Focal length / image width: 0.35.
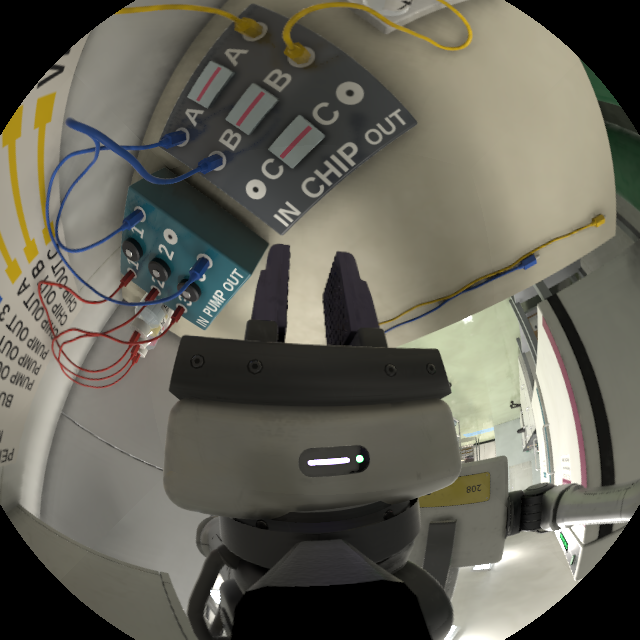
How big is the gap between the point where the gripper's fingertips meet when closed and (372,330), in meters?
0.060

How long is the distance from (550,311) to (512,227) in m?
0.529

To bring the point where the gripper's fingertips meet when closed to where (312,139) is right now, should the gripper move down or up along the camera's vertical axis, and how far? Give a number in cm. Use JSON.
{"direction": "up", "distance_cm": 11.3}

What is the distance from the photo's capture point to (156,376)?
438 mm

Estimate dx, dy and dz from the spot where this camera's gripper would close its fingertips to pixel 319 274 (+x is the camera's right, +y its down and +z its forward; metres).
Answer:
(0.006, -0.033, 0.164)

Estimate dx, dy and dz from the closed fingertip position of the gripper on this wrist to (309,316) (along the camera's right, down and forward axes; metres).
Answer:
(-0.010, 0.022, 0.234)

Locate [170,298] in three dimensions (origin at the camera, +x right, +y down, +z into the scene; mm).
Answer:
(-141, -20, 177)

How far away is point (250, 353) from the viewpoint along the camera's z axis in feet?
0.209

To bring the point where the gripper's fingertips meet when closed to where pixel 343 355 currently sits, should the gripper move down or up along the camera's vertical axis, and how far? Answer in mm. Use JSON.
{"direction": "down", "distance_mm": 39}

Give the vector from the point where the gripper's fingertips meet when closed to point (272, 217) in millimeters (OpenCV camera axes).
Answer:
(-40, -73, 71)

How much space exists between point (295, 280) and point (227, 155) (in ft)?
0.619

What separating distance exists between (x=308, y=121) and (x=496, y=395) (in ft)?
11.907

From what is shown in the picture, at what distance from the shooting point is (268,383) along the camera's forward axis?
6.0cm

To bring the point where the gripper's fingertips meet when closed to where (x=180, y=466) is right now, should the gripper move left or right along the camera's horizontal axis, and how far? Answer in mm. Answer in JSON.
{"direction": "left", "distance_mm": 28}

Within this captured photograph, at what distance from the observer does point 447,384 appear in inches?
2.79

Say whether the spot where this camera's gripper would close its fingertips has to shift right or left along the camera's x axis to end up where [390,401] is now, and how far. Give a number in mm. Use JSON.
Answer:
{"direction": "right", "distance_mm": 29}

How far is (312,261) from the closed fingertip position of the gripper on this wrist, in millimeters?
156

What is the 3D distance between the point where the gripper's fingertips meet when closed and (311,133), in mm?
116

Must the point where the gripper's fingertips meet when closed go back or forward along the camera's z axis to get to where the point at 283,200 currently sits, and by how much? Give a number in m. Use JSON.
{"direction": "forward", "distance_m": 0.055}

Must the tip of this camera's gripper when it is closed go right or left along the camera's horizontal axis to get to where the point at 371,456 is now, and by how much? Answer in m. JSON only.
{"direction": "right", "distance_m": 0.021}
